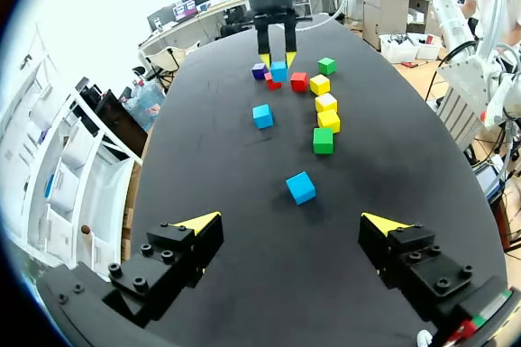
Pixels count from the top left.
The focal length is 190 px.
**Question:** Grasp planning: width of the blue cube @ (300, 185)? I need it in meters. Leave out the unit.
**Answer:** 0.031

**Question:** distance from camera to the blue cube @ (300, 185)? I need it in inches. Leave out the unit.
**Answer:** 9.8

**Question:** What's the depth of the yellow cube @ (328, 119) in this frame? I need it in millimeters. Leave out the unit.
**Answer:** 306

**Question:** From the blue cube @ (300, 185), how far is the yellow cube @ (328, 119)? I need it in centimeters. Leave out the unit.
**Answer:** 12.2

